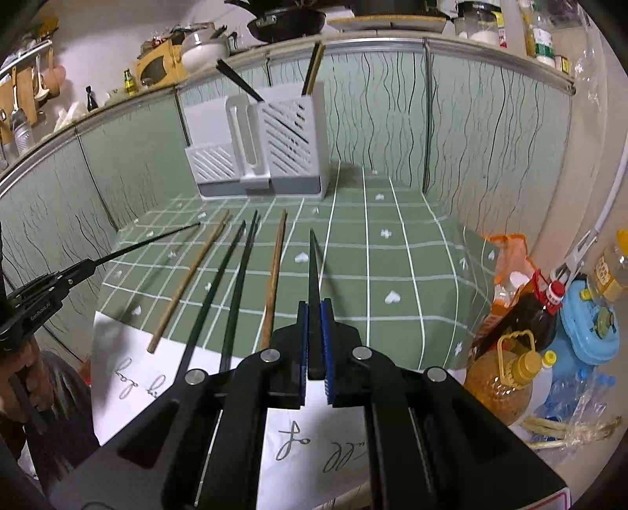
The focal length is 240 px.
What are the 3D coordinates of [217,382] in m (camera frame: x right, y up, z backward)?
(-0.032, -0.046, -0.070)

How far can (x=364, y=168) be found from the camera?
1.513 feet

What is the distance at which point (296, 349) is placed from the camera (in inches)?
3.41

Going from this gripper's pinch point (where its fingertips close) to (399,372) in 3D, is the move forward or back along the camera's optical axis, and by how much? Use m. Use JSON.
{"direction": "back", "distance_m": 0.060}

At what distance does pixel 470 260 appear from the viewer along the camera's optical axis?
0.257m

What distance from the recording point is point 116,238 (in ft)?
1.276

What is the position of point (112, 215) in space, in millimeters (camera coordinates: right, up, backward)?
(-687, 123, -618)

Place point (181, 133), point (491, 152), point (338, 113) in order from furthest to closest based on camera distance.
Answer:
point (181, 133) > point (338, 113) > point (491, 152)

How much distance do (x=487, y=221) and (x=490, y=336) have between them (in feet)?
1.107

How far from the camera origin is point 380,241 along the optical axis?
0.284 m

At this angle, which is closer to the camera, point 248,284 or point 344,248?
point 248,284

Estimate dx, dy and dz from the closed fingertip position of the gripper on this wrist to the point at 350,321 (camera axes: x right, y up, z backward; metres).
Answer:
(0.033, -0.026, -0.077)

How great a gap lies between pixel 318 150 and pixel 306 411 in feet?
1.033

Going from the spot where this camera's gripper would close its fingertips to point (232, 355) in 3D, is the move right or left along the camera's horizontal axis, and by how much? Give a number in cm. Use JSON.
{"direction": "left", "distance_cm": 7.0}

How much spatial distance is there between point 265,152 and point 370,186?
0.185m

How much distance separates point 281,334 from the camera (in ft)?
0.316

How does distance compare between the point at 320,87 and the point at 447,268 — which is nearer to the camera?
the point at 447,268

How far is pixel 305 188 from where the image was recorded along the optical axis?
0.371 meters

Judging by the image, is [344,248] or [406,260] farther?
[344,248]

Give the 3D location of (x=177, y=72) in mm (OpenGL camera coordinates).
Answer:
(-661, 878, -807)

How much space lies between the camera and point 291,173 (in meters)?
0.356

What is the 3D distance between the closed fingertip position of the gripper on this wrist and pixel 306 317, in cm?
2.1

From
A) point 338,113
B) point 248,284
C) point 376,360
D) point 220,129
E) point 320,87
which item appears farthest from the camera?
point 338,113

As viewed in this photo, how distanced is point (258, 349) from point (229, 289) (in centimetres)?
8.2

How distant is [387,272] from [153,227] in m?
0.405

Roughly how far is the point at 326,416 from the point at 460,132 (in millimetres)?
644

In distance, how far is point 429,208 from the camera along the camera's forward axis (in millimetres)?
323
